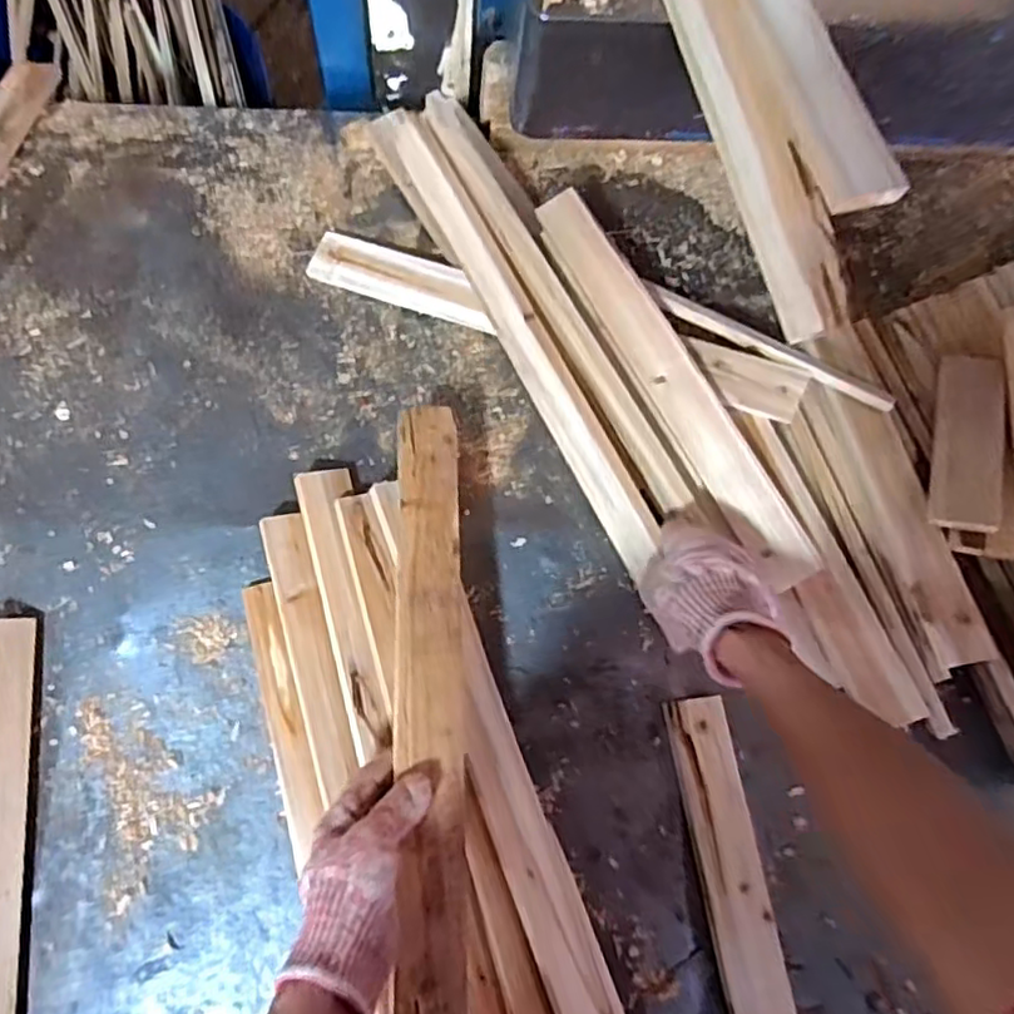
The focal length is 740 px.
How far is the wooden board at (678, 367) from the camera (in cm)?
66.7
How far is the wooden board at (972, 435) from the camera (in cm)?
64.5
